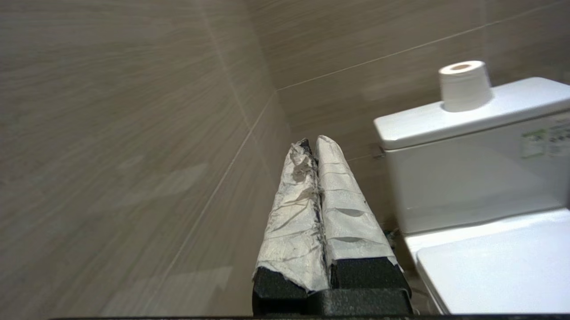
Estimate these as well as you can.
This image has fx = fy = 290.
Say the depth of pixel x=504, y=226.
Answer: Pixel x=504, y=226 sits about 70.4cm away.
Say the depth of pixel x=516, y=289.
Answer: Pixel x=516, y=289 sits about 59.7cm away.
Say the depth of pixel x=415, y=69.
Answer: Pixel x=415, y=69 sits about 87.1cm away.
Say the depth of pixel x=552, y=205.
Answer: Pixel x=552, y=205 sits about 67.5cm away.
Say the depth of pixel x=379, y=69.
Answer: Pixel x=379, y=69 sits about 89.9cm away.
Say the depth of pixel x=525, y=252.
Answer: Pixel x=525, y=252 sits about 66.8cm away.
